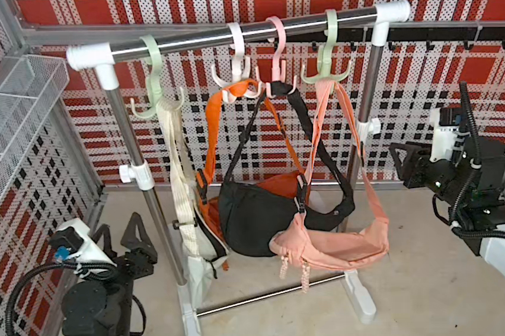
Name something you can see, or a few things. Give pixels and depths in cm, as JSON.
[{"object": "orange fanny pack", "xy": [210, 203], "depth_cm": 83.4}, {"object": "black fanny pack", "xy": [251, 218], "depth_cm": 83.4}, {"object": "pink hook", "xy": [279, 73], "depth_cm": 65.0}, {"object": "white hook", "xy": [240, 67], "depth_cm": 64.6}]
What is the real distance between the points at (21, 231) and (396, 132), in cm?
93.7
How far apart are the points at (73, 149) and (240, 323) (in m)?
0.631
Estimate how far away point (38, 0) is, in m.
0.871
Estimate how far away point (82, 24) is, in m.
0.909
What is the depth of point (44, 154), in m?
1.035
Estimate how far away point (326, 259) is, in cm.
81.0
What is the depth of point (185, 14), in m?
0.896
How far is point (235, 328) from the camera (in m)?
0.961
